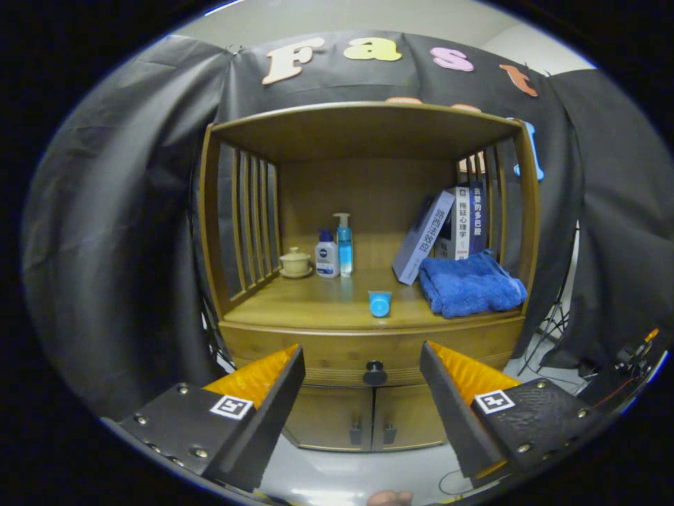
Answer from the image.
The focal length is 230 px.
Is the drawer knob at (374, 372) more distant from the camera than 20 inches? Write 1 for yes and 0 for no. 0
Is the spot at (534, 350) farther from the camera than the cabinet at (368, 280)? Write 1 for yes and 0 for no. 1
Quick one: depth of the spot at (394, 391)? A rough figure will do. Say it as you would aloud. thirteen inches
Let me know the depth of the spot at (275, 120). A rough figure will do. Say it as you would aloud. twelve inches
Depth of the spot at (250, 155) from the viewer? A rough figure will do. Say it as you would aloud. eighteen inches
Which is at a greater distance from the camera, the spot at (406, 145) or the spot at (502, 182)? the spot at (406, 145)
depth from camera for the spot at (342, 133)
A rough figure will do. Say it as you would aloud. sixteen inches
